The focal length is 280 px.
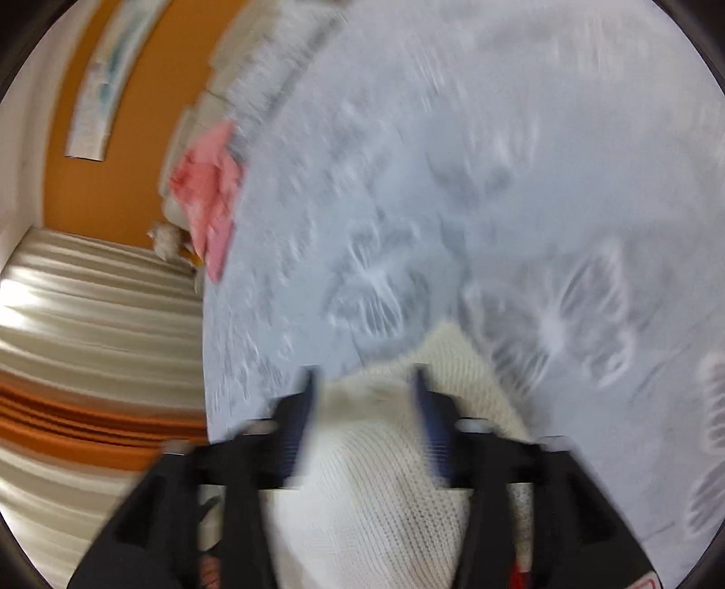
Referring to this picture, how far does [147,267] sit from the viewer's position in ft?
5.945

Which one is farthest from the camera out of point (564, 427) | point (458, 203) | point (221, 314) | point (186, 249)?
point (186, 249)

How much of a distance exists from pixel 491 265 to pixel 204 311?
1.265 metres

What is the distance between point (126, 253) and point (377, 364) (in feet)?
8.346

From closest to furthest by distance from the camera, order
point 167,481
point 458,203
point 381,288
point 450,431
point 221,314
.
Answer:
point 167,481 < point 450,431 < point 458,203 < point 381,288 < point 221,314

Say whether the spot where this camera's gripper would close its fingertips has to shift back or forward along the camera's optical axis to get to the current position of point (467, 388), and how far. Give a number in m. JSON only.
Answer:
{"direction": "forward", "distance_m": 0.033}

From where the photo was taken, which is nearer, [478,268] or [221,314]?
[478,268]

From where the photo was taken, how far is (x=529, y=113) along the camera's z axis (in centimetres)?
15.9

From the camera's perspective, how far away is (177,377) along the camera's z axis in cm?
143.4

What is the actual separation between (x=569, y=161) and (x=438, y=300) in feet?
0.482

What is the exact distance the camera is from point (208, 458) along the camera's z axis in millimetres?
66

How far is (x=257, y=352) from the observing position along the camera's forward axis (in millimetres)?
490

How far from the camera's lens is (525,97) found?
16.1 centimetres

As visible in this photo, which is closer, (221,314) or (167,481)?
(167,481)

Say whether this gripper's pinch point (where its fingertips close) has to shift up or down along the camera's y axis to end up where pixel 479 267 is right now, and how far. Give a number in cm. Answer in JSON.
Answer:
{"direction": "up", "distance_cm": 6.2}

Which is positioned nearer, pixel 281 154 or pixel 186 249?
pixel 281 154

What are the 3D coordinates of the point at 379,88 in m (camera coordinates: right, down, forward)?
(0.025, -0.336, 0.343)

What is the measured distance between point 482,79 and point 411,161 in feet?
0.410

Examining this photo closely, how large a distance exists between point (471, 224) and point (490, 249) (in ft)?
0.092

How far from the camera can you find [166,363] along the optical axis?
1.446 meters

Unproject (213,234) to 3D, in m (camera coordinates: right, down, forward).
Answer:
(-0.702, -0.323, 1.147)

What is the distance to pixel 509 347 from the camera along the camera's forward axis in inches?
6.24

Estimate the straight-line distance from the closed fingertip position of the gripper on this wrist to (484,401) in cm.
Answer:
7.9

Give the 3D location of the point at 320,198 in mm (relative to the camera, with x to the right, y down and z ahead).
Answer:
(-66, -160, 402)

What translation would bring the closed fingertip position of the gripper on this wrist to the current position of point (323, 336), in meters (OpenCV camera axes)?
(-0.048, 0.001, 0.194)

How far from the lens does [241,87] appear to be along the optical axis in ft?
3.160

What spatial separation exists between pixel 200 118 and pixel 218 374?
1.495 m
